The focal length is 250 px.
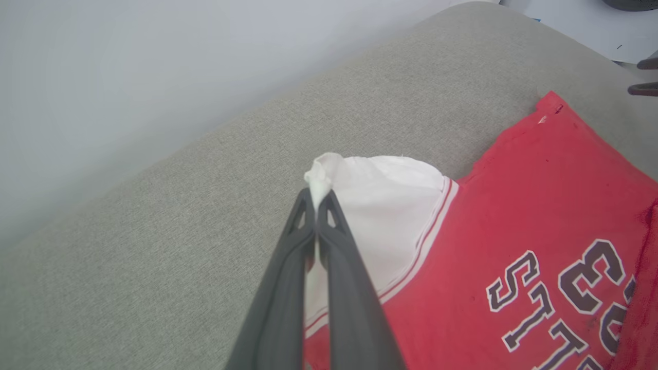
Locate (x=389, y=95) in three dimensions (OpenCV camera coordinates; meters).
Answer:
(0.084, -0.112, 0.349)

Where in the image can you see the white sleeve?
[380, 205]

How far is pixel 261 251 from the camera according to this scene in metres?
0.238

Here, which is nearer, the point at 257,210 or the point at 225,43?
the point at 257,210

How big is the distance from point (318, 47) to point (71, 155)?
46.4 cm

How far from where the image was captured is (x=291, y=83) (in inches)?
21.21

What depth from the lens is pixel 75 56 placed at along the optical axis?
0.293m

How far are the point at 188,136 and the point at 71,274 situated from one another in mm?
290

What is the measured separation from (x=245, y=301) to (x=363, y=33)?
581 millimetres

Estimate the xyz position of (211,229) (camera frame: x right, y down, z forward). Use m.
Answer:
(-0.118, 0.054, 0.252)

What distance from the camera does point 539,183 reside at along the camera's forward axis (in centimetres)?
26.8

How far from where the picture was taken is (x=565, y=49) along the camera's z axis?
0.414 m

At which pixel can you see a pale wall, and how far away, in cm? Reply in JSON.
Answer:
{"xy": [128, 77], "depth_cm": 34.6}

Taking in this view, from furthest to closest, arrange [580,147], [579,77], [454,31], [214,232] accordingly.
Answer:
[454,31]
[579,77]
[580,147]
[214,232]

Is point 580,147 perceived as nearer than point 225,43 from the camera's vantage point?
Yes

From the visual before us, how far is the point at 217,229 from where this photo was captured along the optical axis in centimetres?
25.1

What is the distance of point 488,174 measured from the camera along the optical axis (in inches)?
10.82

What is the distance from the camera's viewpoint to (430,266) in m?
0.228

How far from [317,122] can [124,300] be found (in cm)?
27.2
